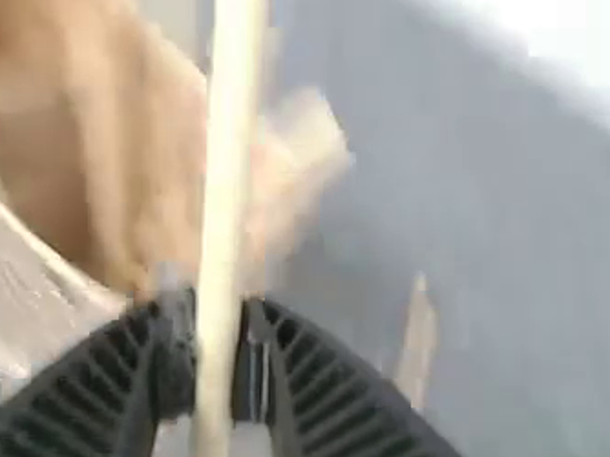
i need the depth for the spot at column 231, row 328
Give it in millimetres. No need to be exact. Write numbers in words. One hundred twenty-five millimetres.
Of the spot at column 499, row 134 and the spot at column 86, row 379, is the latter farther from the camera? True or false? False.
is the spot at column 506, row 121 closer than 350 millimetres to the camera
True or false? False.
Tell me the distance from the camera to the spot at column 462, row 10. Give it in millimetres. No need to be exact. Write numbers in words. Five hundred twelve millimetres.
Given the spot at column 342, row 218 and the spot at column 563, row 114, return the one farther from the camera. The spot at column 563, row 114.
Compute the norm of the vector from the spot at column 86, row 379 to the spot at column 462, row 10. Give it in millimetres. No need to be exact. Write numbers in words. Four hundred fifty-one millimetres.
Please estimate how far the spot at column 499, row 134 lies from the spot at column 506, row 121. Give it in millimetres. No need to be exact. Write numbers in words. Twelve millimetres.
